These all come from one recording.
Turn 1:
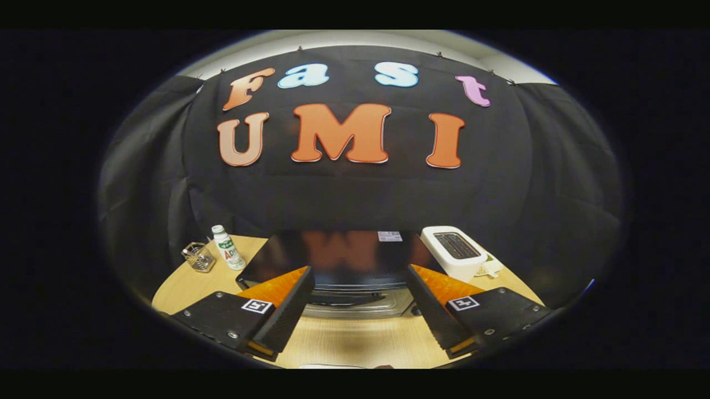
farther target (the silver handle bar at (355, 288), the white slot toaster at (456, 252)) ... The white slot toaster
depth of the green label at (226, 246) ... 42.0 cm
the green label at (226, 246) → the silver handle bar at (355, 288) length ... 42.4 cm
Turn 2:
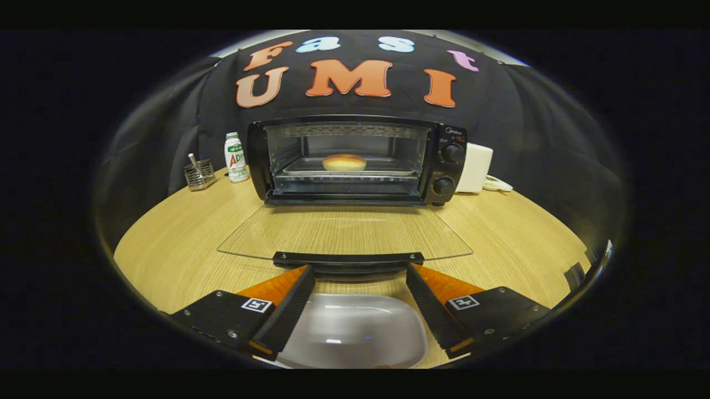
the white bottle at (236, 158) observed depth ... 42.3 cm
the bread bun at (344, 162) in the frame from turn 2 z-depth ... 30.4 cm
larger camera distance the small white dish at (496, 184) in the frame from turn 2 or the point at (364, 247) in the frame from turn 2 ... The small white dish at (496, 184) in the frame from turn 2
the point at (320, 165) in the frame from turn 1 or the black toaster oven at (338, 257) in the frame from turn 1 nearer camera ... The black toaster oven at (338, 257) in the frame from turn 1
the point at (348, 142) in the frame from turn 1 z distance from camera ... 61.9 cm
